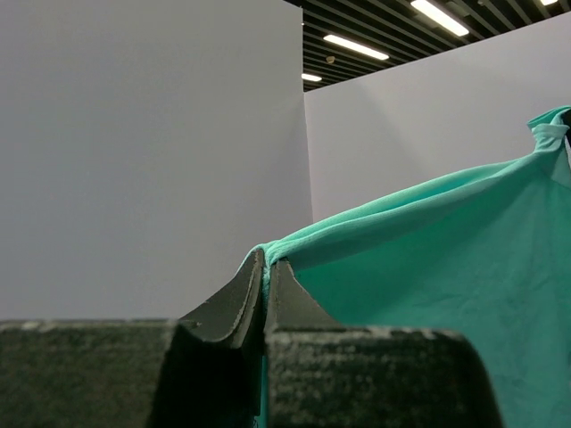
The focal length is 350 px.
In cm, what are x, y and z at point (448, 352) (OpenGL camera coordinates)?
(1.5, -1.2, -3.1)

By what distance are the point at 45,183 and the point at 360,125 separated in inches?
31.65

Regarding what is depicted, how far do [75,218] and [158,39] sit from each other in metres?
0.381

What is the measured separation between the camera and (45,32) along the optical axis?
21.67 inches

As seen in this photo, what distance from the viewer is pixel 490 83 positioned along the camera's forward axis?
84.3 centimetres

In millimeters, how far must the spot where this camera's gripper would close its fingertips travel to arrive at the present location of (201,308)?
65

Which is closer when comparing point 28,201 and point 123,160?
point 28,201

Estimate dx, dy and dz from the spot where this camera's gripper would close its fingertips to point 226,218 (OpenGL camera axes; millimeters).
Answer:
(-139, 17, -732)

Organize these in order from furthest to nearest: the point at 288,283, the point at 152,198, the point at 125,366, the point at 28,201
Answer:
the point at 152,198, the point at 28,201, the point at 288,283, the point at 125,366

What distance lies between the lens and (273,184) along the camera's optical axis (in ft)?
3.218

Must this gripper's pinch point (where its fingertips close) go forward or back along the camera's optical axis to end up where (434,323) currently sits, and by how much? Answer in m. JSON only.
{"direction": "forward", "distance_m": 0.105}

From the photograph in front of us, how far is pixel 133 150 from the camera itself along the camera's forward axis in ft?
2.235

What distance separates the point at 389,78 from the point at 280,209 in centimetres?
48.0

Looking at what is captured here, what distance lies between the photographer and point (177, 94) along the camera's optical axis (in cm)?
73.2

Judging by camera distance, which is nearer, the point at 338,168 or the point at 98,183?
the point at 98,183

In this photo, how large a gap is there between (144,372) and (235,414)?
0.045 m

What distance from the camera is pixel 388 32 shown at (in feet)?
9.691

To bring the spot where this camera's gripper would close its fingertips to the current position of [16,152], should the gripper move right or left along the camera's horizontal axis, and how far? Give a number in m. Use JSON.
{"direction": "left", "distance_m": 0.418}

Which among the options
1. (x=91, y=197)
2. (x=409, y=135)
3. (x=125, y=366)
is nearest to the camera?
(x=125, y=366)

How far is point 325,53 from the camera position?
2.927 m

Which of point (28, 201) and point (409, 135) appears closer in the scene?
point (28, 201)

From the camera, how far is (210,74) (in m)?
0.783

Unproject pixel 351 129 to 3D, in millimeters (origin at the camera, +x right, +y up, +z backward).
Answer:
(205, 265, -1054)

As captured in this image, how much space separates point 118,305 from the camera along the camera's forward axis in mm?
736

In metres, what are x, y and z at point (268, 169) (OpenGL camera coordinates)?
(-0.040, 0.131, -0.955)

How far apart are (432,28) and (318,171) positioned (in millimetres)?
2610

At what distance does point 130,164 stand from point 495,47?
87.5cm
